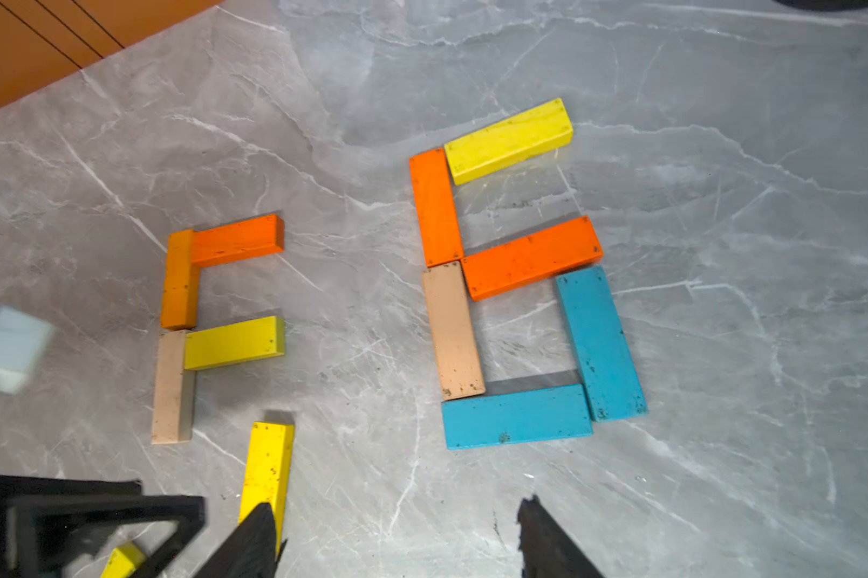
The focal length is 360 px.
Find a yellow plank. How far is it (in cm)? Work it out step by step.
Location: (267, 470)
Opposite edges: (244, 483), (286, 488)
Span in the image = sqrt((286 - 244)**2 + (488 - 483)**2) = 42 px
True span ~ 3.4 cm
Depth = focal length * true span / span in the image = 360 * 3.4 / 42 = 29.1 cm
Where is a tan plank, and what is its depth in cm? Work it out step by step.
Location: (461, 380)
Opposite edges: (439, 265), (464, 397)
Span in the image = sqrt((464 - 439)**2 + (397 - 265)**2) = 134 px
True span ~ 9.0 cm
Depth = focal length * true span / span in the image = 360 * 9.0 / 134 = 24.2 cm
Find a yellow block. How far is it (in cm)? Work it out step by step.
Location: (537, 131)
Opposite edges: (500, 121), (516, 162)
Span in the image = sqrt((516 - 500)**2 + (162 - 121)**2) = 44 px
True span ~ 3.3 cm
Depth = focal length * true span / span in the image = 360 * 3.3 / 44 = 27.0 cm
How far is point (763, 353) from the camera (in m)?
0.218
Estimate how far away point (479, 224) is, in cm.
28.3
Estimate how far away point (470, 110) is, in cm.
30.8
